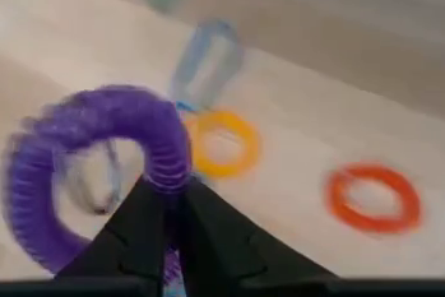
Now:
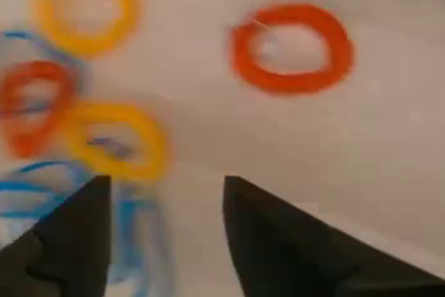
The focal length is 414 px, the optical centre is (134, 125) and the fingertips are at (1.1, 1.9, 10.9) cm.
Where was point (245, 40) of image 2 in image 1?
[336, 184]
